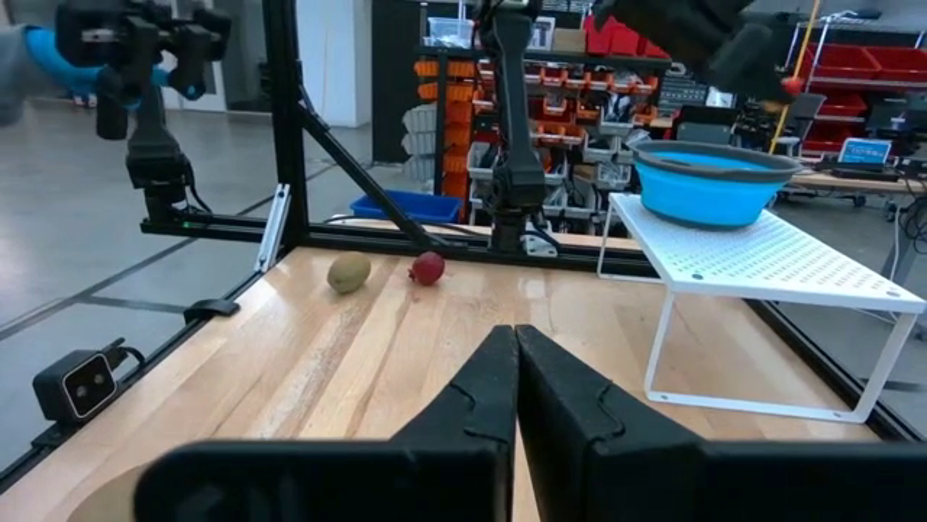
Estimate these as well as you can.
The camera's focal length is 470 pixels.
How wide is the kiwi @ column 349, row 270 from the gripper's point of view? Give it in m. 0.066 m
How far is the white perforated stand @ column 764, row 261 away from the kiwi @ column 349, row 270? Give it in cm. 49.6 cm
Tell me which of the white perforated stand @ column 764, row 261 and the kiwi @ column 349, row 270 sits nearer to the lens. the white perforated stand
